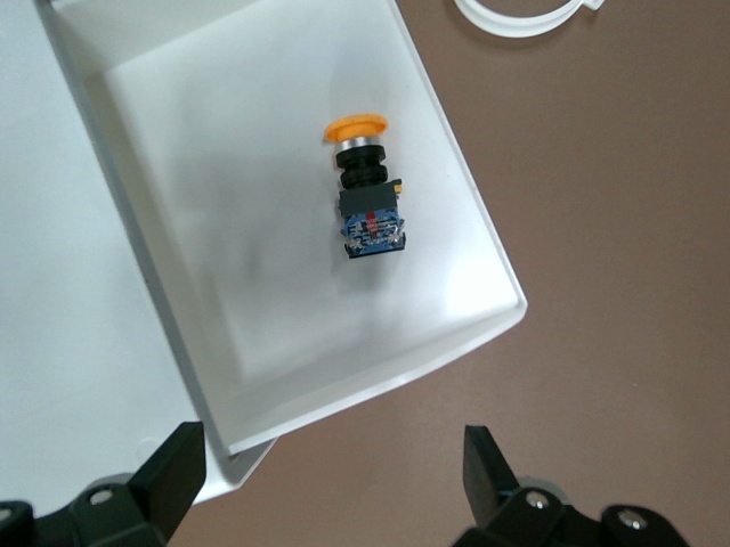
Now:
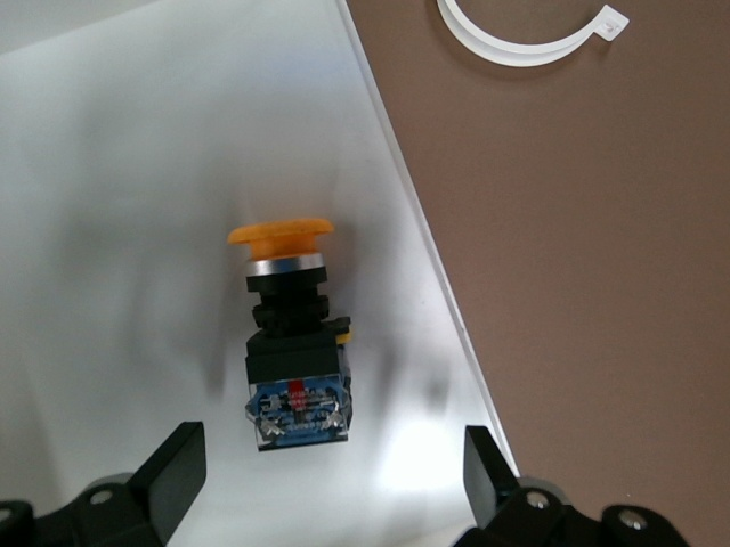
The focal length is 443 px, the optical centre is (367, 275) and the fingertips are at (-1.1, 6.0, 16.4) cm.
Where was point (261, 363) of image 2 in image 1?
[348, 203]
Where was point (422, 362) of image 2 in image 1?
[450, 215]
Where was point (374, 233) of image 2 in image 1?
[414, 133]
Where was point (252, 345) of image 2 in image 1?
[342, 193]
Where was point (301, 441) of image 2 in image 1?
[375, 250]
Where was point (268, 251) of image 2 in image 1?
[350, 134]
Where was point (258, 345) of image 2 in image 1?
[346, 193]
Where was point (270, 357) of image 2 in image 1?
[354, 199]
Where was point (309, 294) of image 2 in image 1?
[375, 162]
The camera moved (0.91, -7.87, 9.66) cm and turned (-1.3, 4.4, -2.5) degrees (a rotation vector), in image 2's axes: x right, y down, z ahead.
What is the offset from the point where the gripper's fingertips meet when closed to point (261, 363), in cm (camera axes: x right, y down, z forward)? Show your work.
Same point in image 1: (348, 203)
Lens distortion: small
Corrected for the turn = (348, 203) rotated by (1.3, -4.4, 2.5) degrees = (317, 191)
Parallax in y = 191 − 363 = -172 px
Pixels from centre = 191 − 275 = -84 px
Depth = (focal length × move down − pixels from centre × move ahead) ÷ parallax = (443 × (-7.87) − (-84) × 9.66) ÷ (-172) = (-3486.41 − (-811.44)) ÷ (-172) = -2674.97 ÷ (-172) = 15.6 cm
Right of the camera = (x − centre x) × depth ÷ focal length = (261 − 367) × 15.6 ÷ 443 = -3.7 cm
Down from the camera = (y − centre y) × depth ÷ focal length = (363 − 275) × 15.6 ÷ 443 = 3.1 cm
Offset = (right, down, depth) − fingertips = (-3.7, 3.1, 15.6) − (-1.1, 6.0, 16.4) = (-2.6, -2.9, -0.8) cm
Between the fingers? no
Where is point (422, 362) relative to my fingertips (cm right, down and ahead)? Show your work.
Same point in image 1: (450, 215)
Lens distortion: small
Corrected for the turn = (450, 215) rotated by (1.3, -4.4, 2.5) degrees = (418, 208)
Parallax in y = 208 − 362 = -154 px
Pixels from centre = 208 − 275 = -67 px
Depth = (focal length × move down − pixels from centre × move ahead) ÷ parallax = (443 × (-7.87) − (-67) × 9.66) ÷ (-154) = (-3486.41 − (-647.22)) ÷ (-154) = -2839.19 ÷ (-154) = 18.4 cm
Right of the camera = (x − centre x) × depth ÷ focal length = (422 − 367) × 18.4 ÷ 443 = 2.3 cm
Down from the camera = (y − centre y) × depth ÷ focal length = (362 − 275) × 18.4 ÷ 443 = 3.6 cm
Offset = (right, down, depth) − fingertips = (2.3, 3.6, 18.4) − (-1.1, 6.0, 16.4) = (3.4, -2.4, 2.0) cm
Between the fingers? no
